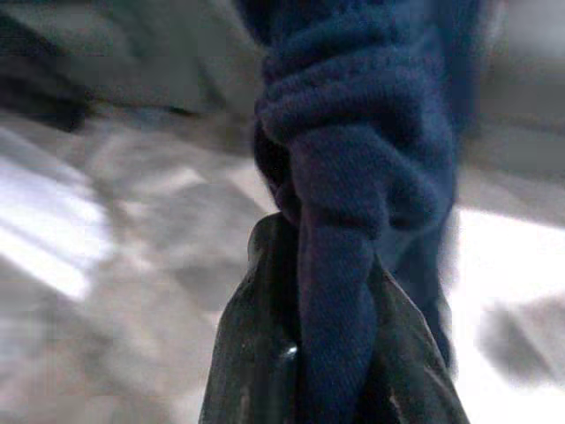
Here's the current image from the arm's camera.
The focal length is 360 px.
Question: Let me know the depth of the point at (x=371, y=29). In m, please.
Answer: 0.060 meters

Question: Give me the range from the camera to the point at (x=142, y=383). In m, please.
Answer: 0.802 meters

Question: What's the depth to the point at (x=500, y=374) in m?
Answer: 0.680 meters

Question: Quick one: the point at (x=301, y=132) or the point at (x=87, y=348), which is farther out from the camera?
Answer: the point at (x=87, y=348)

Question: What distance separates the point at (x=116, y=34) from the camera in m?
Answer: 0.984 meters

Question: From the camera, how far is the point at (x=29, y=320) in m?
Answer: 0.934 meters

